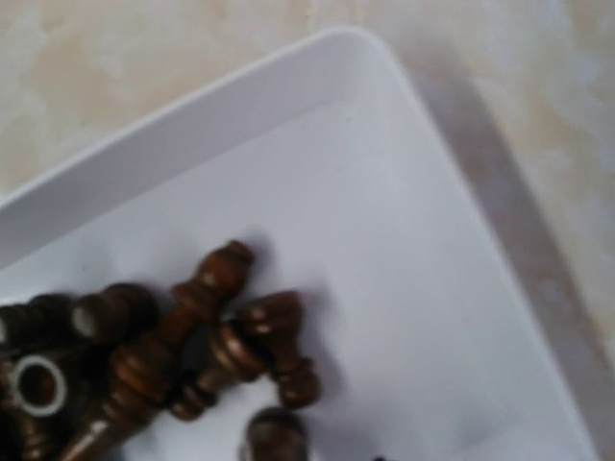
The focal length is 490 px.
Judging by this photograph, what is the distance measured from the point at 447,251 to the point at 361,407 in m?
0.04

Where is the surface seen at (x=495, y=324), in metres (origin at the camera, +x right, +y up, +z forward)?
(0.046, -0.022, 0.112)

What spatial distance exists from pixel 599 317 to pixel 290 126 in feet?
0.33

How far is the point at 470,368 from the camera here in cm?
11.9

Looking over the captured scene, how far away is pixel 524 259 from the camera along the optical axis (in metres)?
0.12

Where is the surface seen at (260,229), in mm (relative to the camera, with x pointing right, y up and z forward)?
(-11, 0, 124)

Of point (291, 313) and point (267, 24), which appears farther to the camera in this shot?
point (267, 24)

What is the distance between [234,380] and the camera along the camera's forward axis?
4.36 inches

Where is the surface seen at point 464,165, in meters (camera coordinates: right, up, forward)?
(0.043, 0.017, 0.127)

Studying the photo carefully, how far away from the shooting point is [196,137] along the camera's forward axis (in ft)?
0.36

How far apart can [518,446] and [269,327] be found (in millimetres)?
71

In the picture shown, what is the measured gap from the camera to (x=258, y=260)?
0.12m

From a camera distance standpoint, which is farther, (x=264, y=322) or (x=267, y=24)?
(x=267, y=24)

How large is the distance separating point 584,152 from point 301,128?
0.265 feet

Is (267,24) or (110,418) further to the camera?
(267,24)

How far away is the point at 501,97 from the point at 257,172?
71 millimetres

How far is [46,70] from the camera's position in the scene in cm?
13.1

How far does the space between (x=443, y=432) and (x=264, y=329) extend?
2.13 inches

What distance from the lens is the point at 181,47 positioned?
0.13 m

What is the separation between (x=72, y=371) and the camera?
9.9 cm

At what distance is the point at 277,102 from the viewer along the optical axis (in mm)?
114
